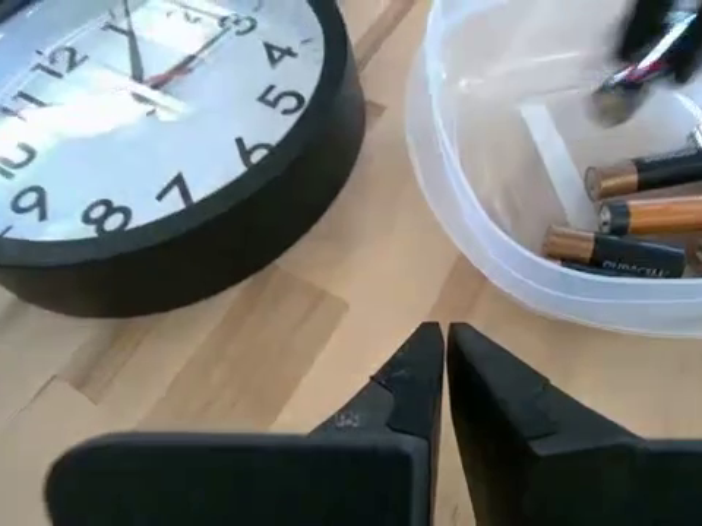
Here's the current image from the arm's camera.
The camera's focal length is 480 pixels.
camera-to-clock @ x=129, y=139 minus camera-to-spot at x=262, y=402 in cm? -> Approximately 4.6 cm
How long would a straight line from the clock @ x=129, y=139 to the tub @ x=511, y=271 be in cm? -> Approximately 17.7 cm
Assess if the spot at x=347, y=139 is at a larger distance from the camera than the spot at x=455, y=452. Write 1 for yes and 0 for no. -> 1
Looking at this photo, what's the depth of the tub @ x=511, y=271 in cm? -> Approximately 13.7 cm
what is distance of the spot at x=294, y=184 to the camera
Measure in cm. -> Approximately 18.4 cm
